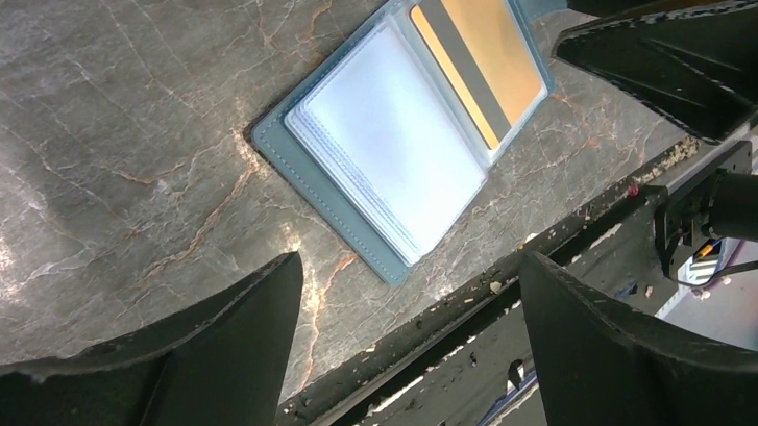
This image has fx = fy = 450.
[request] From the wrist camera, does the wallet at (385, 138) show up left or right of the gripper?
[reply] Left
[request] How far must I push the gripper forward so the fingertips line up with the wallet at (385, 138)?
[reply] About 6.9 cm
